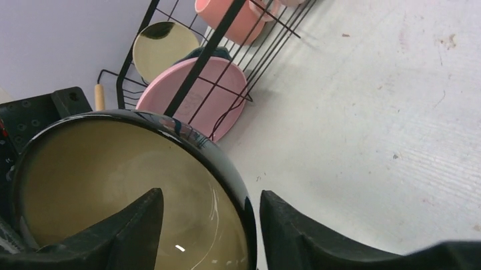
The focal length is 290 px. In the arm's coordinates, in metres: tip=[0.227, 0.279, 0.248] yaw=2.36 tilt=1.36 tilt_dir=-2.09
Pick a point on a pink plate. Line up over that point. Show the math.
Pink plate: pixel (159, 93)
Where the gripper would land: (398, 230)
Offset right in the picture ≈ -0.194 m
Offset up in the picture ≈ 0.187 m
Picture right, in the arm's axes = (cos(yaw), sin(yaw)) = (cos(2.36), sin(2.36)) = (-0.710, 0.704)
Picture up, in the arm's axes = (-sin(yaw), cos(yaw)) = (-0.704, -0.710)
Move = offset right · picture right + offset up · picture up = -0.194 · (-0.710, 0.704) + 0.187 · (-0.704, -0.710) = (0.006, -0.269) m
New position = tip + move = (0.227, 0.279) + (0.006, -0.269) = (0.233, 0.010) m
Length of the move = √(0.006² + (-0.269)²) = 0.269 m
Lined up before moving (within 0.02 m)? 0.269 ≥ 0.02, so no
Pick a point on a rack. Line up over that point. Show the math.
Rack: pixel (253, 57)
Where the gripper would land: (398, 230)
Offset right in the picture ≈ -0.175 m
Offset up in the picture ≈ 0.328 m
Picture right, in the arm's axes = (cos(yaw), sin(yaw)) = (cos(2.36), sin(2.36)) = (-0.710, 0.704)
Picture up, in the arm's axes = (-sin(yaw), cos(yaw)) = (-0.704, -0.710)
Move = offset right · picture right + offset up · picture up = -0.175 · (-0.710, 0.704) + 0.328 · (-0.704, -0.710) = (-0.107, -0.356) m
New position = tip + move = (0.227, 0.279) + (-0.107, -0.356) = (0.120, -0.077) m
Length of the move = √((-0.107)² + (-0.356)²) = 0.372 m
Lined up before moving (within 0.02 m)? 0.372 ≥ 0.02, so no
